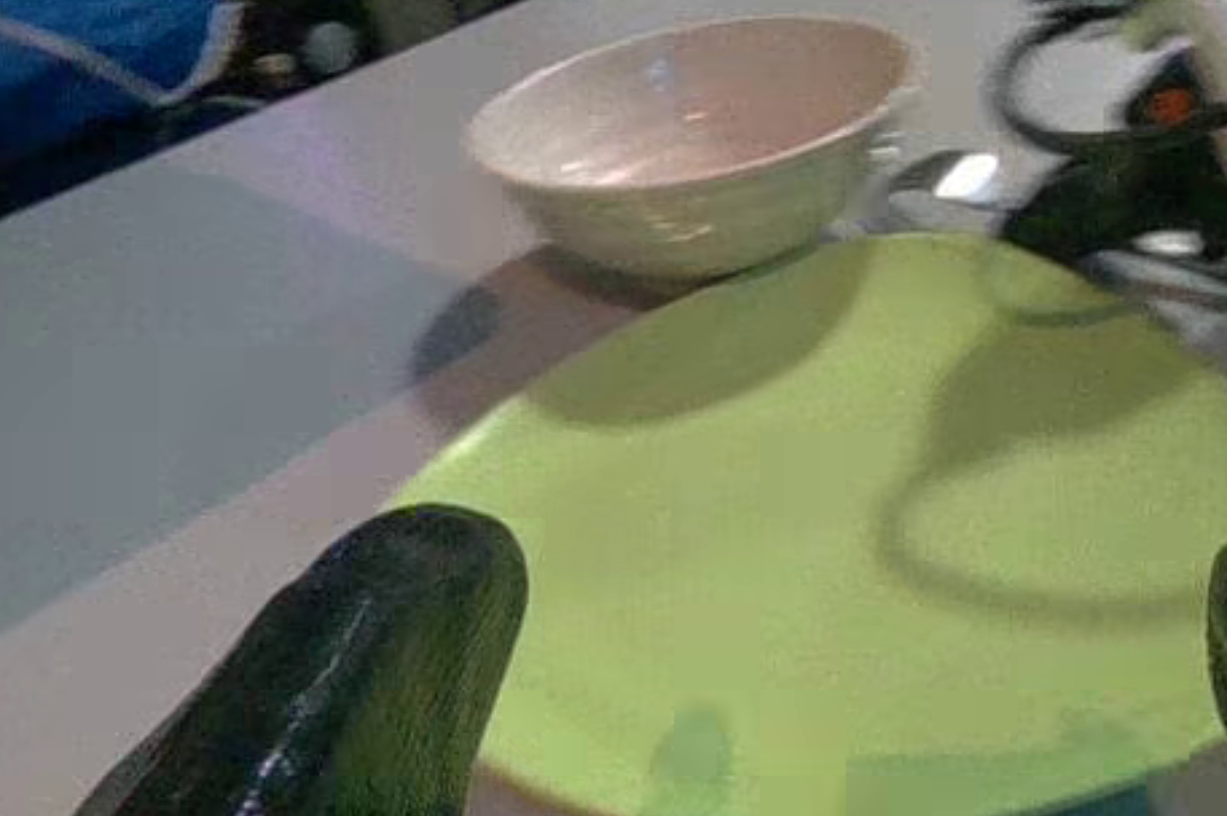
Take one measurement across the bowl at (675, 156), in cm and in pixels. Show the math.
Real size: about 12.4 cm
Edge pixels: (515, 194), (901, 103)
Apparent size = sqrt((901 - 515)^2 + (194 - 103)^2) = 397 px
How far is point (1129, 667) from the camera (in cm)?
22.6
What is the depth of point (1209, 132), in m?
0.297
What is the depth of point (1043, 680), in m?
0.229
